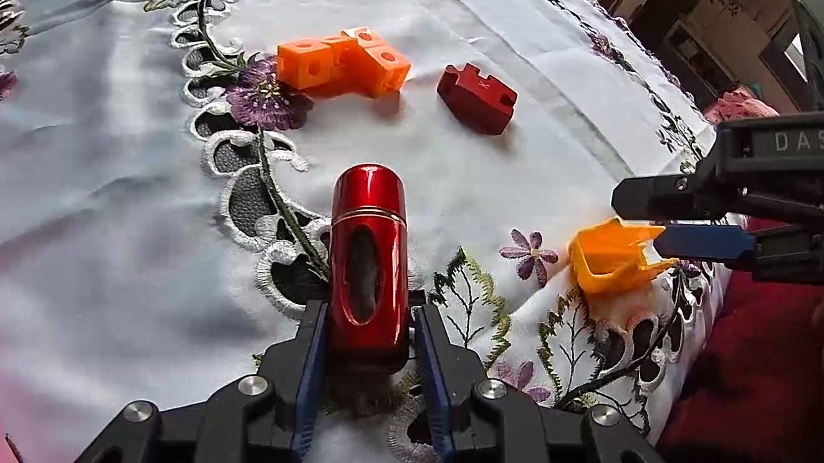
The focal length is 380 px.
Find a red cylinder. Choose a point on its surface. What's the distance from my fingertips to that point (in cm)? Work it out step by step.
Where the fingertips would meet: pixel (368, 313), depth ~ 13.1 cm
Red cylinder: pixel (367, 333), depth ~ 10.7 cm
Forward = object depth - fingertip depth = 10.7 - 13.1 = -2.4 cm
Right of the fingertips ~ 0.0 cm
Down from the fingertips ~ 0.0 cm
Total distance = sqrt(forward**2 + right**2 + down**2) = sqrt((-2.4)**2 + 0.0**2 + 0.0**2) = 2.4 cm
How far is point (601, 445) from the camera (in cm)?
5.4
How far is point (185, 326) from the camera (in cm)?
11.2
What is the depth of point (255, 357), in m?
0.112
